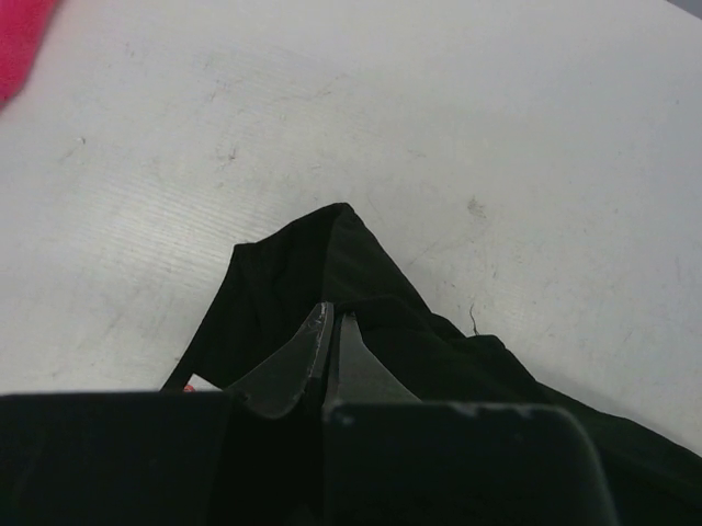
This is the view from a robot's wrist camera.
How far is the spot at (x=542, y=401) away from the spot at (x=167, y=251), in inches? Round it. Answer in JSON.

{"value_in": 12}

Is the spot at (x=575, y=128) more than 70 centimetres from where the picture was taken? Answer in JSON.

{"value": false}

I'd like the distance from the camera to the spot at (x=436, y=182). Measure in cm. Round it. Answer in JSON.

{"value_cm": 34}

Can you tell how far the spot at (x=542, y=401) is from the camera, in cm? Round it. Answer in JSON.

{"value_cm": 34}

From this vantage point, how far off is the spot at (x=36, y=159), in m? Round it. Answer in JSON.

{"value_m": 0.28}

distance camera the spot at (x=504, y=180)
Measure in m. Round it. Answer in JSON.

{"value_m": 0.36}

